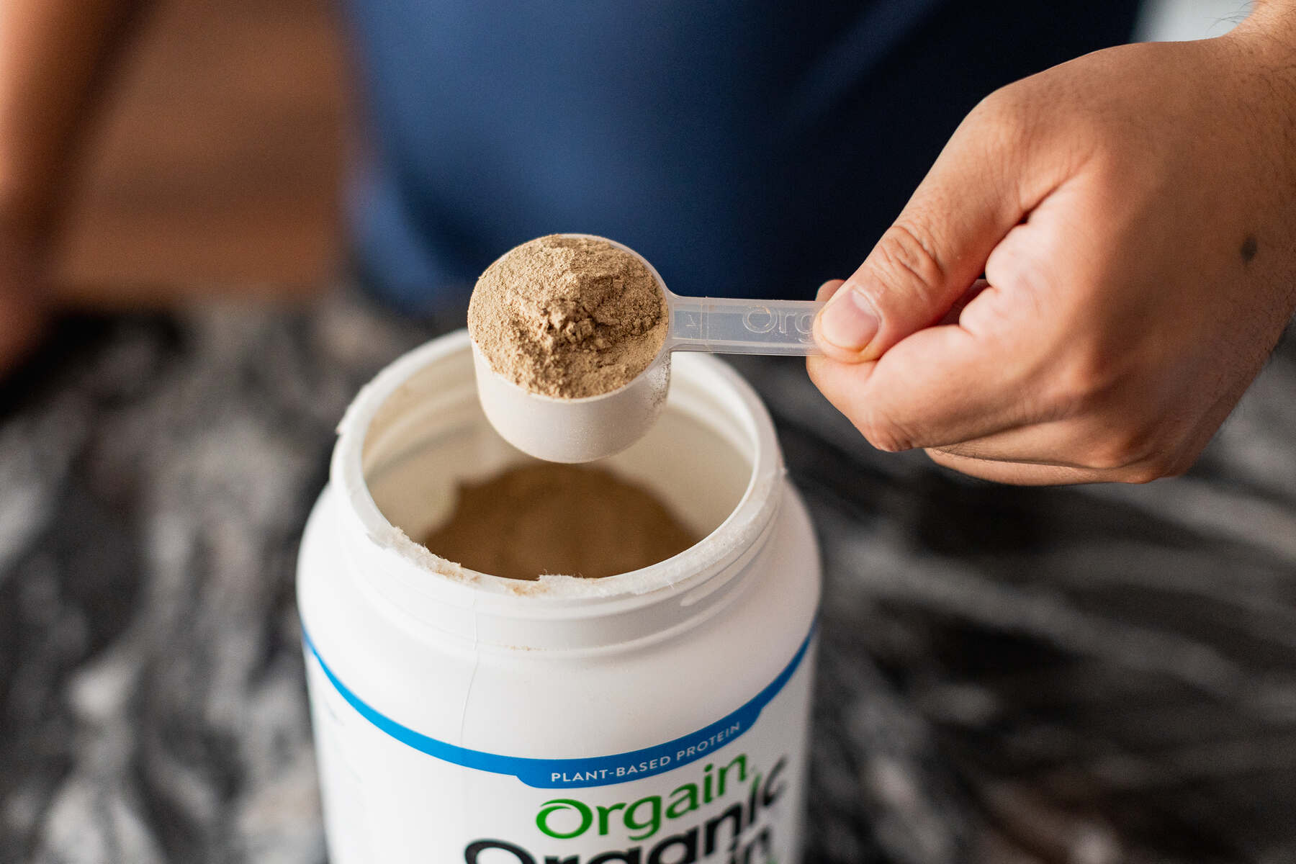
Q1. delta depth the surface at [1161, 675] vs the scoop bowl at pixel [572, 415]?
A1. 16.4 cm

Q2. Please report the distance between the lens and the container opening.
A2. 48.5 cm

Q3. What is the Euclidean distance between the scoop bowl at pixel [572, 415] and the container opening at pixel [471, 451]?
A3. 11.1 cm

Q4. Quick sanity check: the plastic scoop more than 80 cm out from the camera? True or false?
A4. false

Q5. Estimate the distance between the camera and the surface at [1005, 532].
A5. 59.8 cm

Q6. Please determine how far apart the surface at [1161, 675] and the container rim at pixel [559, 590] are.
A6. 26.9 cm

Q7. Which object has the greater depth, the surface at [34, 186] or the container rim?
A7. the surface at [34, 186]

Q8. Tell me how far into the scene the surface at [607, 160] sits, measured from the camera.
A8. 61.7 cm

